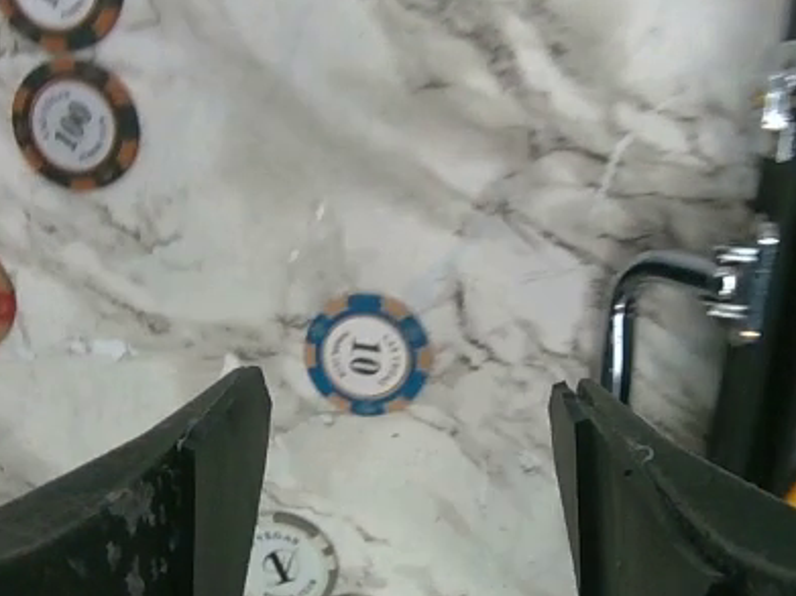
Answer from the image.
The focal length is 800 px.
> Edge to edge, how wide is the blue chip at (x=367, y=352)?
approximately 4.0 cm
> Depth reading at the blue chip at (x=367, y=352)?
approximately 25.2 cm
